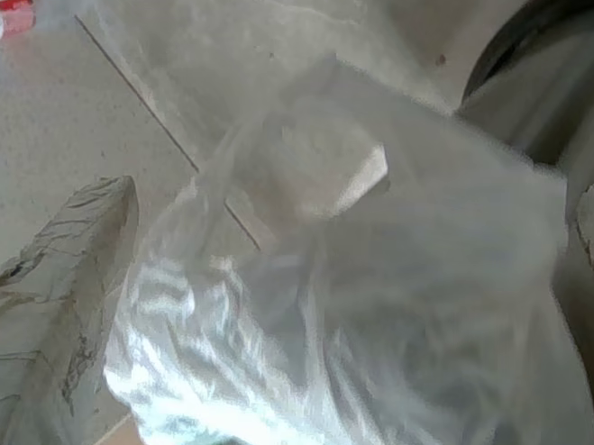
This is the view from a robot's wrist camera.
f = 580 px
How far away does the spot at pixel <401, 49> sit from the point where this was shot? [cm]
It's roughly 42.0 cm from the lens.
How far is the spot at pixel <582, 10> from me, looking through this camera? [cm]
Depth: 31.3 cm.
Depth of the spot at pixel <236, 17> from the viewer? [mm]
The depth is 509 mm.
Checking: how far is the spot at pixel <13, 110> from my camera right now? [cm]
Depth: 58.4 cm.
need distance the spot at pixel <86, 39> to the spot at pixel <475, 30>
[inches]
Around 17.7 in.
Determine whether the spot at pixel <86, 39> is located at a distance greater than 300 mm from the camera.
yes
